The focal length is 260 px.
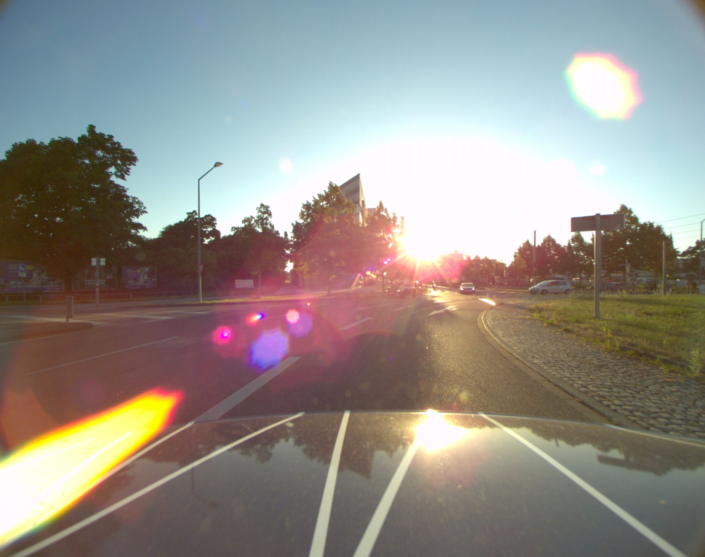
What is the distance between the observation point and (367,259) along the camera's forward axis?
95.7 ft

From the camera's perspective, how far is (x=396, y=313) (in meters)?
13.1

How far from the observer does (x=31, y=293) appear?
20836mm

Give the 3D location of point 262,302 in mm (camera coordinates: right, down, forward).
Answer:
(-7169, 1932, 20393)

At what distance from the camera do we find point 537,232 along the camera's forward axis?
37.0 m

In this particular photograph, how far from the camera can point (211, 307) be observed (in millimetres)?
17847

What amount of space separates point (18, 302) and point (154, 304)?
380 inches

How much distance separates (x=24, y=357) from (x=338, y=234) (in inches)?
1066

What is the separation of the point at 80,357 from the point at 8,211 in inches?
1092

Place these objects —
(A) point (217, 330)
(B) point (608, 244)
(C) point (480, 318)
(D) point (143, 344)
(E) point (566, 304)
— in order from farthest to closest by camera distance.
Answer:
(B) point (608, 244)
(E) point (566, 304)
(C) point (480, 318)
(A) point (217, 330)
(D) point (143, 344)

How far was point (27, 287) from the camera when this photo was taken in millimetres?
20513

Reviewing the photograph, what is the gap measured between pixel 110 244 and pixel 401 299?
85.3ft

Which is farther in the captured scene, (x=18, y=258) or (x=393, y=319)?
(x=18, y=258)

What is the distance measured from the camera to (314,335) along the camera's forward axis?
7.89 metres

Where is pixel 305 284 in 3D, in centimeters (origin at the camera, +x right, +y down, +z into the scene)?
(-1011, 125, 5519)

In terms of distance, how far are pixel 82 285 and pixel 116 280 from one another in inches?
118

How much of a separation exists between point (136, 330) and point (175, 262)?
88.4 ft

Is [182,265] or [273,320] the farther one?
[182,265]

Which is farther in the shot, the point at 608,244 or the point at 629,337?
the point at 608,244

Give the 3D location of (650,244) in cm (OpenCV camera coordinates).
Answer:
(4829, -542, 4328)

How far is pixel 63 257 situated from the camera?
2191 cm

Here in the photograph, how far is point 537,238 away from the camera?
121 ft

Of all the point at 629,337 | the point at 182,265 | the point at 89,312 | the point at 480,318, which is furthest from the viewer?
the point at 182,265
